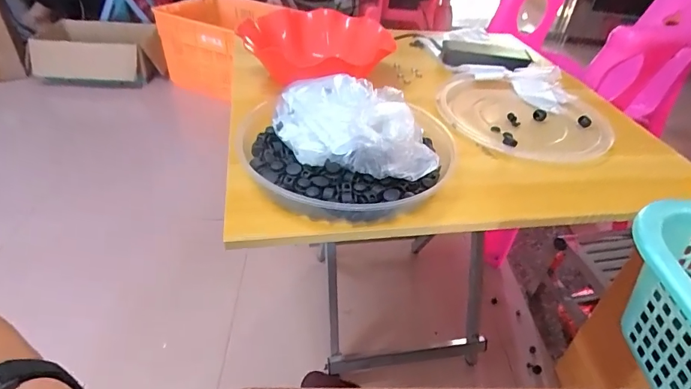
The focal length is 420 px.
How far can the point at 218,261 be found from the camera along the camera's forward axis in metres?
1.780

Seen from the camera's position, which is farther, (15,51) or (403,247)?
(15,51)

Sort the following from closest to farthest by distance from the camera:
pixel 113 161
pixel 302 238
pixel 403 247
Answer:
1. pixel 302 238
2. pixel 403 247
3. pixel 113 161

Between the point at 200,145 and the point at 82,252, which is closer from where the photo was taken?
the point at 200,145

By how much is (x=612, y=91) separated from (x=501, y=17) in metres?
0.459

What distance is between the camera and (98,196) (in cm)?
178.6

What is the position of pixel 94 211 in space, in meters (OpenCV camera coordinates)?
(-1.066, 0.072, 1.798)

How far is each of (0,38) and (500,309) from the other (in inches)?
76.40

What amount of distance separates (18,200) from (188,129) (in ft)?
2.631

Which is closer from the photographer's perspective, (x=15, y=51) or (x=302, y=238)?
(x=302, y=238)

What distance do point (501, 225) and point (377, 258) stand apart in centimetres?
67.8

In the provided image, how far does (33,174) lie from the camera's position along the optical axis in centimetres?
172.6

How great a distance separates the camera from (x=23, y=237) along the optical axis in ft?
5.789

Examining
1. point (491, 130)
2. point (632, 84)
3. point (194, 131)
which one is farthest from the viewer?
point (194, 131)

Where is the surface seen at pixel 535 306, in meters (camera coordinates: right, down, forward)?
(0.449, 0.265, 0.986)

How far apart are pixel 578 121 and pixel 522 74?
0.116m

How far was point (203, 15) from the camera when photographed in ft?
5.503

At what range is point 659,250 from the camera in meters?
0.269

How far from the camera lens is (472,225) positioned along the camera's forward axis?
0.421 m

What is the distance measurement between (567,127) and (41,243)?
202.3cm

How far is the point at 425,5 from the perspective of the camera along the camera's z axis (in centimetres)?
202.5

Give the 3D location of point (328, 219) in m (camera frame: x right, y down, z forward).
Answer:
(-0.016, 0.024, 0.406)

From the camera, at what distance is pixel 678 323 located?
0.851 ft
